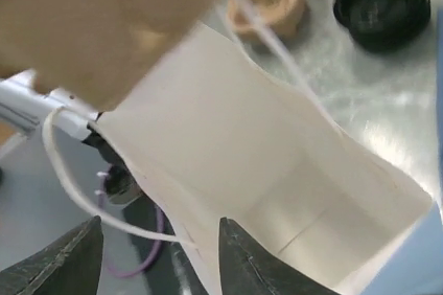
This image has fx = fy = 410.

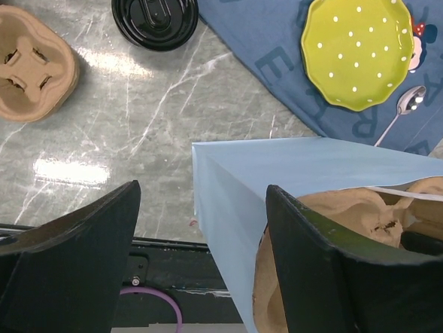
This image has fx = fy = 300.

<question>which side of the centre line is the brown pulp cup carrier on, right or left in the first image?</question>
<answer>left</answer>
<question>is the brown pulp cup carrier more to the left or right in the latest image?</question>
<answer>left</answer>
